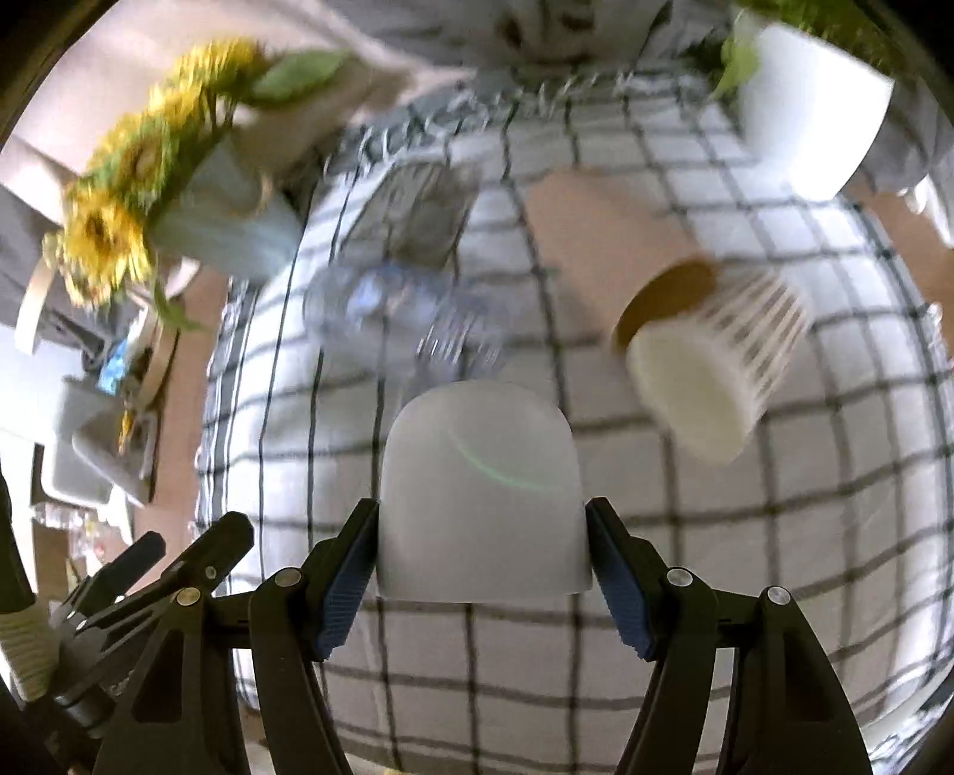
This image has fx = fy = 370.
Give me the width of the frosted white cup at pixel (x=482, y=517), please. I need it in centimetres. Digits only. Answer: 5.9
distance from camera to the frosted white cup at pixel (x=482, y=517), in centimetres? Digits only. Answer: 9.3
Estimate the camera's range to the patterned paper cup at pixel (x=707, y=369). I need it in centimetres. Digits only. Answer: 12.7
